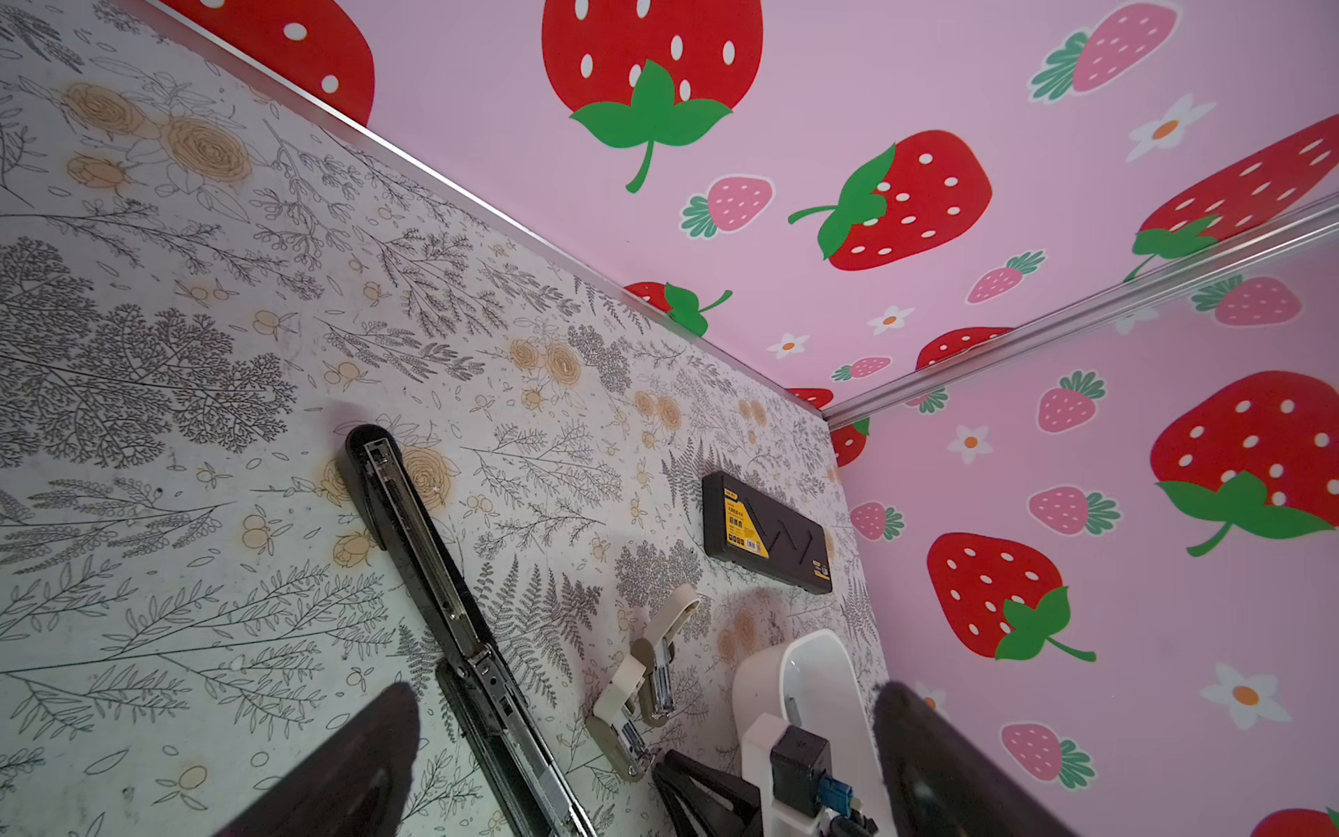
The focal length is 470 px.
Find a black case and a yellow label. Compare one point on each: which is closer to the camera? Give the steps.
Black case: pixel (788, 533), depth ~ 59.7 cm
Yellow label: pixel (741, 533), depth ~ 51.8 cm
Compare the depths: 51.8 < 59.7
Answer: yellow label
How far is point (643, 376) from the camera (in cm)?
52.3
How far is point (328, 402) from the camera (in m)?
0.29
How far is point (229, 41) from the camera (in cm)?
32.6
